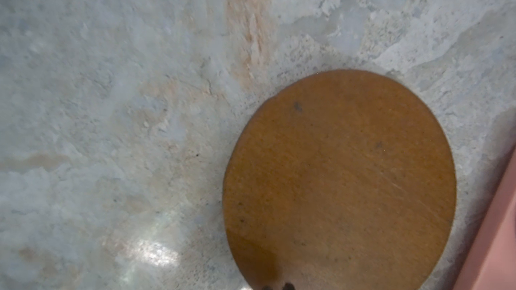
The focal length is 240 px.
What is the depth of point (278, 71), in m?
0.107
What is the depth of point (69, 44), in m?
0.094
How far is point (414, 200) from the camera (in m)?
0.110
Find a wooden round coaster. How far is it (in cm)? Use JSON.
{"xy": [341, 178], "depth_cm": 10.4}
